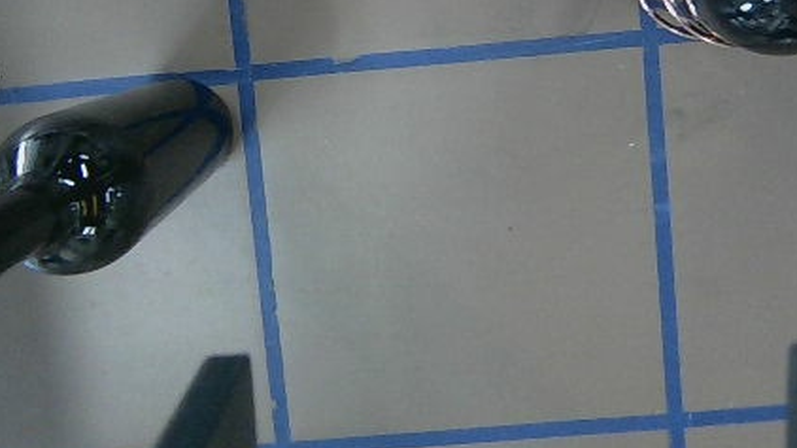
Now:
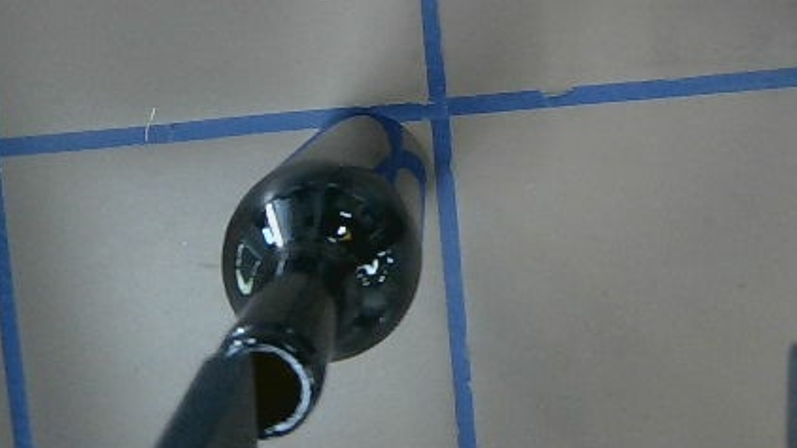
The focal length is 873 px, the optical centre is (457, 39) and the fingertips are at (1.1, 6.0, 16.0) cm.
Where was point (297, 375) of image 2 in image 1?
out of view
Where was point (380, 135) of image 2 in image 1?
[177, 96]
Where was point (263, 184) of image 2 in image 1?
[25, 127]
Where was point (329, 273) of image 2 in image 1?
[56, 199]
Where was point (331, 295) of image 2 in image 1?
[53, 215]
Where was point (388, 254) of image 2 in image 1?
[117, 189]
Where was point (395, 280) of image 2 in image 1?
[123, 209]
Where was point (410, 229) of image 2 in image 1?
[147, 169]
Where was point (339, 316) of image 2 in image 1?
[54, 231]
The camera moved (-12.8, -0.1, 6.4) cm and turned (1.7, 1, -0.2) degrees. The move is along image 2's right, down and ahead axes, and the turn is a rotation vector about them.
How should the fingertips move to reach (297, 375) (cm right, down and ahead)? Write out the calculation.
Same point in image 1: out of view, so can't triangulate
Estimated depth ≈ 21.6 cm
Right of the camera = (x - centre x) · depth / focal length = (297 - 457) · 21.6 / 873 = -4.0 cm
Down from the camera = (y - centre y) · depth / focal length = (375 - 39) · 21.6 / 873 = 8.3 cm
Offset = (right, down, depth) - fingertips = (-4.0, 8.3, 21.6) - (1.1, 6.0, 16.0) = (-5.1, 2.3, 5.6) cm
Would the fingertips close on that exact spot? no
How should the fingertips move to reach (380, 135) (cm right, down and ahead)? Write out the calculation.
Same point in image 1: (177, 96)
Lens distortion: small
Corrected for the turn = (177, 96) rotated by (-1.7, -1, 0.2) degrees = (159, 121)
Shift in x = 159 - 380 = -221 px
Pixels from centre = 159 - 457 = -298 px
Depth = (focal length · move right - pixels from centre · move ahead) / shift = (873 · (-12.8) - (-298) · 6.4) / (-221) = (-11174.4 - (-1907.2)) / (-221) = -9267.2 / (-221) = 41.9 cm
Right of the camera = (x - centre x) · depth / focal length = (380 - 457) · 41.9 / 873 = -3.7 cm
Down from the camera = (y - centre y) · depth / focal length = (135 - 39) · 41.9 / 873 = 4.6 cm
Offset = (right, down, depth) - fingertips = (-3.7, 4.6, 41.9) - (1.1, 6.0, 16.0) = (-4.8, -1.4, 25.9) cm
Would the fingertips close on that exact spot? no
